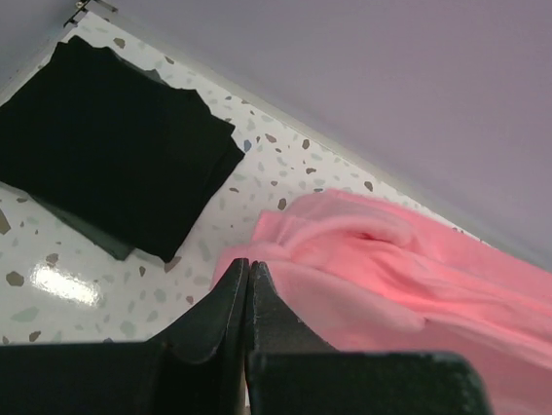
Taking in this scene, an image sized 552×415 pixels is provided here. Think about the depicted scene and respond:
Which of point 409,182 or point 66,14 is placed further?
point 409,182

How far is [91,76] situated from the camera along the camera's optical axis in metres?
0.481

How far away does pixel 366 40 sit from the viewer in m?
0.485

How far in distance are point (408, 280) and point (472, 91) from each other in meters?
0.297

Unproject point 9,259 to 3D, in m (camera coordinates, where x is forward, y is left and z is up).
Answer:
(0.406, 0.291, -0.057)

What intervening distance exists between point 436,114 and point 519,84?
0.106 meters

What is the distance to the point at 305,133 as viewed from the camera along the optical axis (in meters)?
0.626

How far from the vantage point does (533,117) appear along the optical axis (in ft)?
1.633

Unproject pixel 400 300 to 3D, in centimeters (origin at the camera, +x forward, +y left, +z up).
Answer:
(35.1, -11.5, -8.6)

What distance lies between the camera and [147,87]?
508mm

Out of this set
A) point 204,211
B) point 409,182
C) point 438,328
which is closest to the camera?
point 438,328

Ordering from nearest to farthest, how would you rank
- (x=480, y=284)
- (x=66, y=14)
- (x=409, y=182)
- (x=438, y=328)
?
(x=438, y=328) → (x=480, y=284) → (x=66, y=14) → (x=409, y=182)

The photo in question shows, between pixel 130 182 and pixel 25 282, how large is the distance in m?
0.155

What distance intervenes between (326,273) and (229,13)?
0.396 meters

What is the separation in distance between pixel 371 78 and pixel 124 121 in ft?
1.110

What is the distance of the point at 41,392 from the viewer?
0.100ft

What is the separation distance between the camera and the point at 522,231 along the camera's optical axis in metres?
0.698

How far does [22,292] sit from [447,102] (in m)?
0.574

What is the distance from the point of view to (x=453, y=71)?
18.95 inches

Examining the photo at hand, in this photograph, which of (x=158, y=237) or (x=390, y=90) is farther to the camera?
(x=390, y=90)

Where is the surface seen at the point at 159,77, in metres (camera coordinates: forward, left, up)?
(0.551, 0.172, 0.191)

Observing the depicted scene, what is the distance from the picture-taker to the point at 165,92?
0.516 meters

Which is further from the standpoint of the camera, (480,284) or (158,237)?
(158,237)
